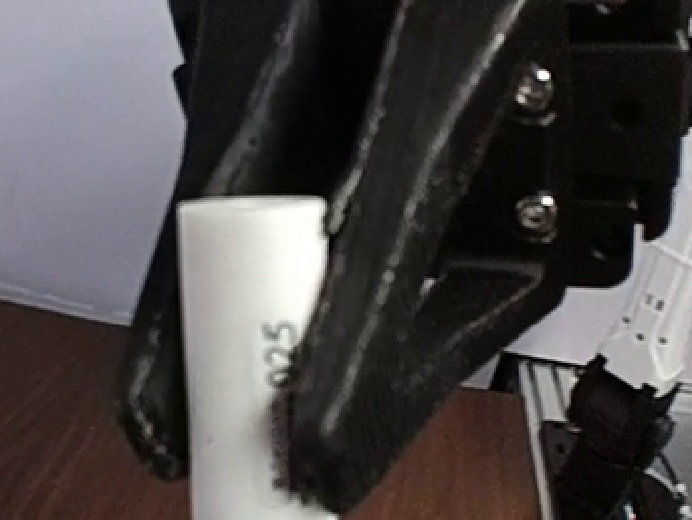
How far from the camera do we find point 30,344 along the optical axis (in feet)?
2.18

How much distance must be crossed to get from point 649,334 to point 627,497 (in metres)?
0.17

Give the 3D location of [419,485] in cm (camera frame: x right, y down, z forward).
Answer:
(6.8, 19.8, 56.9)

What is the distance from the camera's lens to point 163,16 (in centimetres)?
63.2

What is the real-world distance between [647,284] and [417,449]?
266mm

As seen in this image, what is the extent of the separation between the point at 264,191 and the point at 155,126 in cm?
64.8

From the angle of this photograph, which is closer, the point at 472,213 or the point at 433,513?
the point at 472,213

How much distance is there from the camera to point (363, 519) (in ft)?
1.72

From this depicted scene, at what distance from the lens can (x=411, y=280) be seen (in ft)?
0.22

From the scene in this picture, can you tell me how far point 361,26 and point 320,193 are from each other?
0.03m

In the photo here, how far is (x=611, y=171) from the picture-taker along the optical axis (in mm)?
116

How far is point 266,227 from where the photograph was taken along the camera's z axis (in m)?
0.06

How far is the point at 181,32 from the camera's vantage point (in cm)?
11.8

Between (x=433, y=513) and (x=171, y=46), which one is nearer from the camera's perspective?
(x=433, y=513)

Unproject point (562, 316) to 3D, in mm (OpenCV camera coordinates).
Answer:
(253, 65, 752)

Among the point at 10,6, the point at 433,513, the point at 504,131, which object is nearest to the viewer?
the point at 504,131

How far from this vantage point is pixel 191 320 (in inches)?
2.55

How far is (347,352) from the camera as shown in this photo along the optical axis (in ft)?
0.20

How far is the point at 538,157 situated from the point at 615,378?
446mm

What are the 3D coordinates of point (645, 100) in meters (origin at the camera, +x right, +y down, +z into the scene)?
(0.053, -0.027, 0.107)

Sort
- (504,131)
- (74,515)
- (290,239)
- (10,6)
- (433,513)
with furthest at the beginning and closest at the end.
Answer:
(10,6) > (433,513) > (74,515) > (504,131) > (290,239)

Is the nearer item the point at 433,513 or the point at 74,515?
the point at 74,515

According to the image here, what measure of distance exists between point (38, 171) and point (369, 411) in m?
0.76
